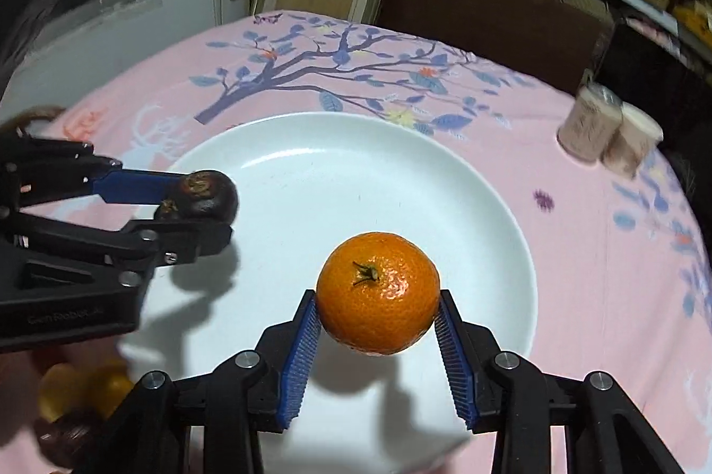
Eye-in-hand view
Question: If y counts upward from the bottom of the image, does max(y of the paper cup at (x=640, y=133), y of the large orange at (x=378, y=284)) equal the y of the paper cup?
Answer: yes

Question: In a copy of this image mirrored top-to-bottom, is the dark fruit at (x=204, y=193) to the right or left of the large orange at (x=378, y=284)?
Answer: left

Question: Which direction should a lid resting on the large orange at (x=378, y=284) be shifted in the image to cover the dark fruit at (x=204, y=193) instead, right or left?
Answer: left

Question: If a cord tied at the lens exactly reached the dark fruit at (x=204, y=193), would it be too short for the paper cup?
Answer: yes

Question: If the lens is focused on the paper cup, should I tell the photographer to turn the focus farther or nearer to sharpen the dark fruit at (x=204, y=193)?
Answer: nearer

